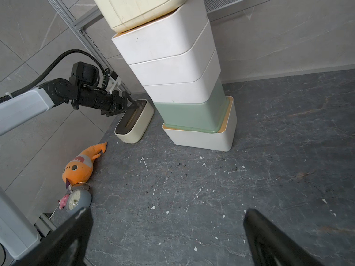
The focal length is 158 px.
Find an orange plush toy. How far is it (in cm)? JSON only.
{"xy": [82, 165], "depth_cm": 65.0}
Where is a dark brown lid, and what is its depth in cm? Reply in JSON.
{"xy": [132, 122], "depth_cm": 66.8}
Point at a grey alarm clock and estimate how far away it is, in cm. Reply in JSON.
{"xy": [77, 199], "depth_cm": 57.2}
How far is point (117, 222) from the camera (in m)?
0.502
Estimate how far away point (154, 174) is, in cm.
54.6
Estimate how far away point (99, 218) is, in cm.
54.2
